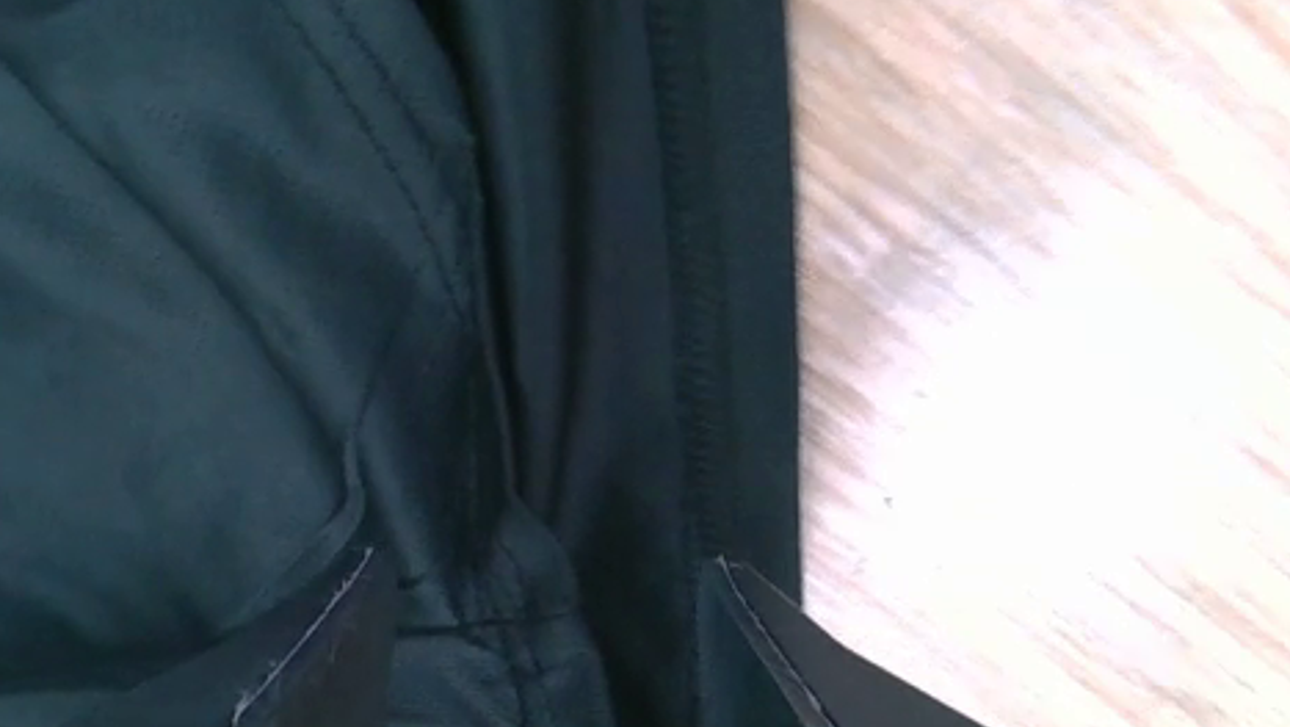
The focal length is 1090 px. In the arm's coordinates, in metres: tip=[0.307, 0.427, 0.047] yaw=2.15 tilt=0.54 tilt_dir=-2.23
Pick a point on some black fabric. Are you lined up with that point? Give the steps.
Black fabric: at (208, 181)
Going straight down, the gripper lands at: (562, 522)
Offset right in the image ≈ -0.052 m
Offset up in the image ≈ 0.051 m
Image right, in the arm's axes = (cos(yaw), sin(yaw)) = (cos(2.15), sin(2.15)) = (-0.547, 0.837)
Image up, in the arm's axes = (-sin(yaw), cos(yaw)) = (-0.837, -0.547)
Move = offset right × image right + offset up × image up = -0.052 × (-0.547, 0.837) + 0.051 × (-0.837, -0.547) = (-0.014, -0.071) m
Target = tip + move = (0.307, 0.427) + (-0.014, -0.071) = (0.293, 0.356) m
Length of the move = √((-0.014)² + (-0.071)²) = 0.072 m
Lined up (within 0.02 m)? 0.072 ≥ 0.02, so no
